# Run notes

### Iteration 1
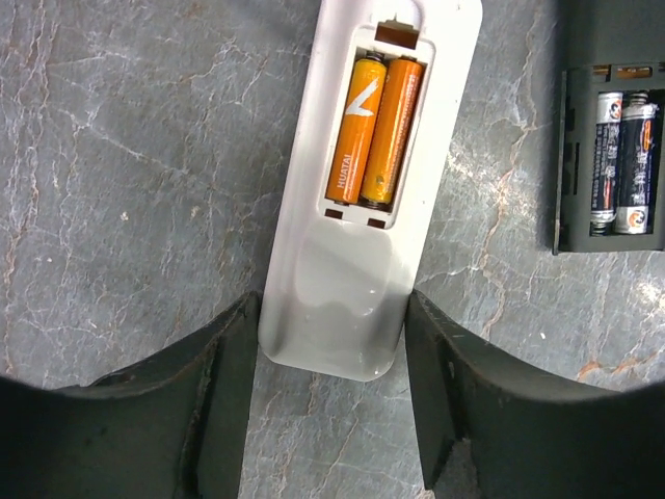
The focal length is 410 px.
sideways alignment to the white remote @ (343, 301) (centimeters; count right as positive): 0.4

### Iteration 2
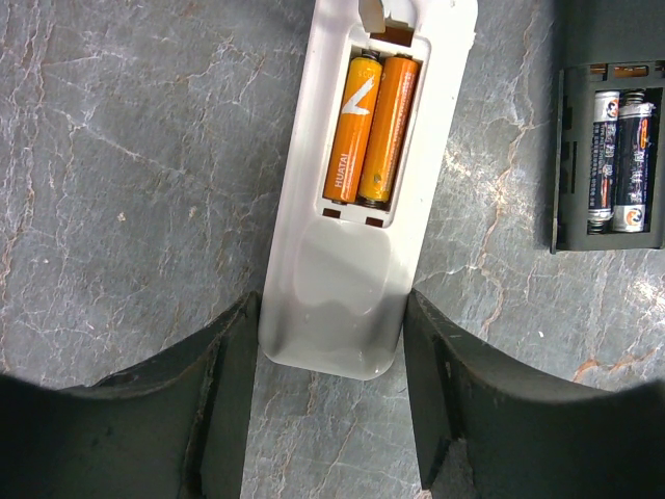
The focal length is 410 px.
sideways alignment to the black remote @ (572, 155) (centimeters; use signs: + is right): 7.9

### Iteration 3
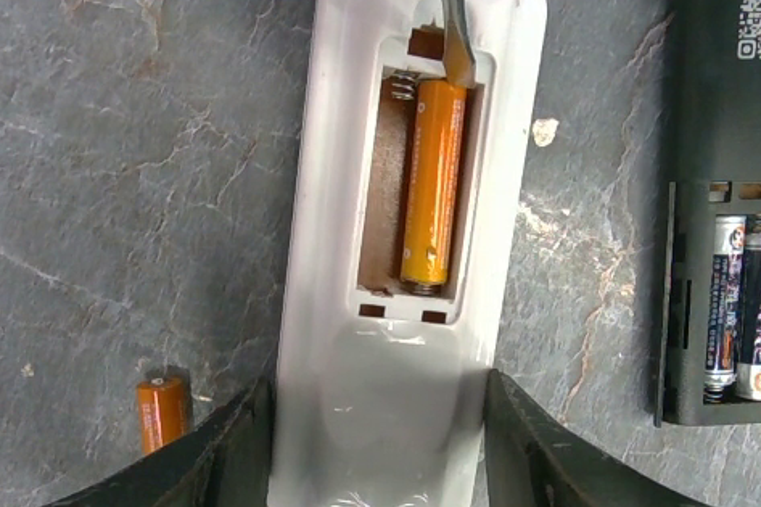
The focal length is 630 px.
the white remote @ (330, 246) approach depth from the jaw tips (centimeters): 1.5
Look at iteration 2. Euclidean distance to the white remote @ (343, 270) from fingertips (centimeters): 2.2
